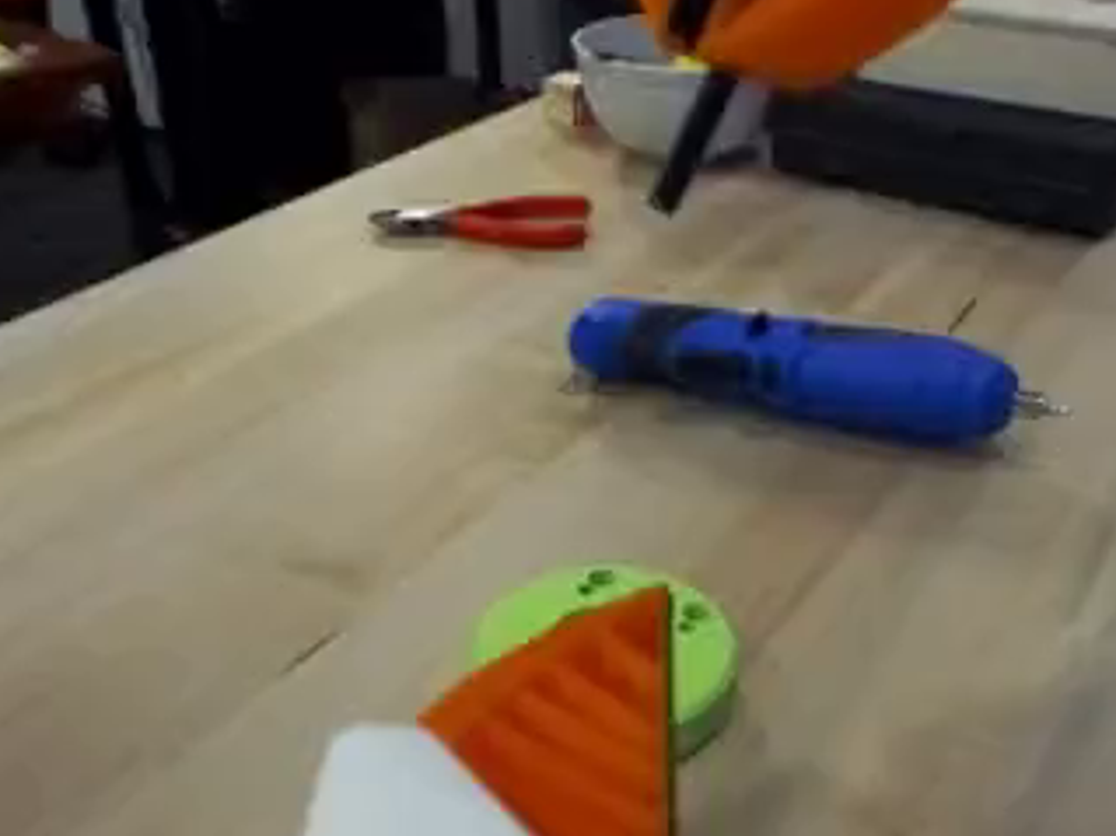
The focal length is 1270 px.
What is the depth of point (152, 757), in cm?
40.5
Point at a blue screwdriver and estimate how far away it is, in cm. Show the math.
Pixel: (890, 383)
Endpoints: (571, 330), (1068, 412)
Size in pixels = sqrt((1068 - 571)^2 + (412 - 330)^2) = 504 px
Real size ≈ 23.7 cm
Distance = focal length * real size / size in pixels = 1270 * 23.7 / 504 = 59.7 cm
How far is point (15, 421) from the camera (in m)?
0.575
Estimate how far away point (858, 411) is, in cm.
56.2
